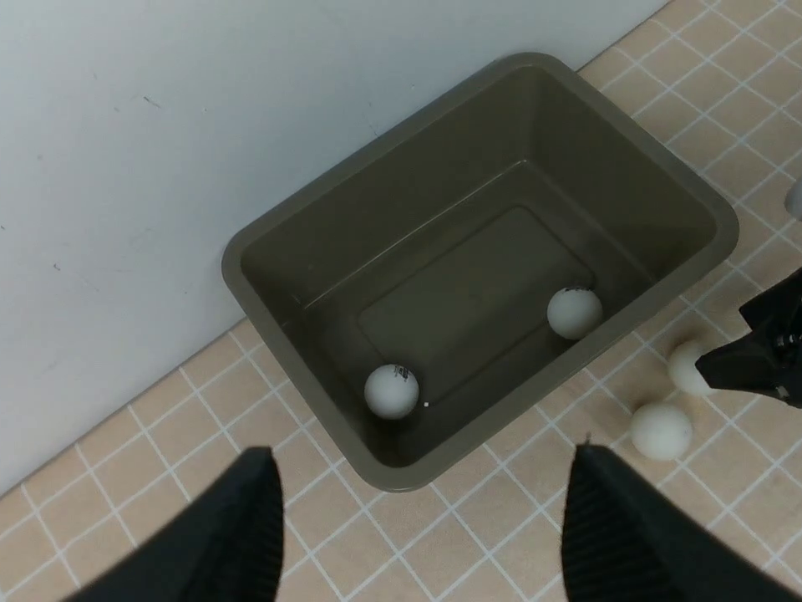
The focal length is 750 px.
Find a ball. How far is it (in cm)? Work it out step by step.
Pixel: (392, 390)
Endpoints: (391, 364), (391, 419)
Span in pixels = 419 − 364 = 55 px
Actual span ≈ 3.9 cm
Depth = focal length × actual span ÷ span in pixels = 750 × 3.9 ÷ 55 = 53.2 cm
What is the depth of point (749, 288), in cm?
57.6
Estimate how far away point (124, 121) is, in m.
0.42
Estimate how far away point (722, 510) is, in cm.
50.7
